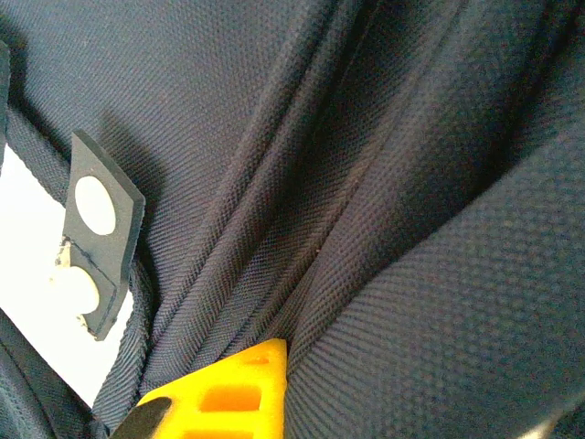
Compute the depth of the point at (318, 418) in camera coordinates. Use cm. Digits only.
5.7
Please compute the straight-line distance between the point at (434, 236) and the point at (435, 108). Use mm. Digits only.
23
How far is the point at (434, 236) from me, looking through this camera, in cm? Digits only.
6.0
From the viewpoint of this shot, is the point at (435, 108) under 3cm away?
No.
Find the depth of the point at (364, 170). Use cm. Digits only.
7.8
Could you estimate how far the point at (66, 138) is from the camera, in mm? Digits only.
125
